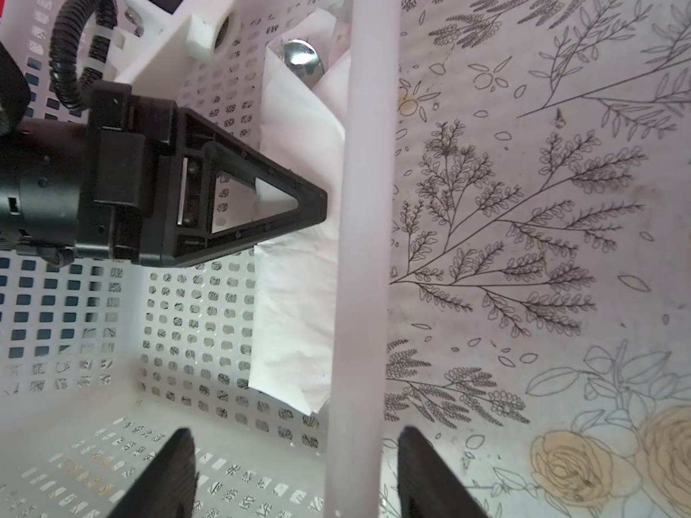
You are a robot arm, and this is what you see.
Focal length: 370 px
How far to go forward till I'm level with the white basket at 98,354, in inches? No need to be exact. 6in
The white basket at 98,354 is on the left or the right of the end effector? left
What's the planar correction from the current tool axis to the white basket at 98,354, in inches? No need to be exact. 6in left; 4in down
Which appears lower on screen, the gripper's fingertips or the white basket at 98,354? the gripper's fingertips
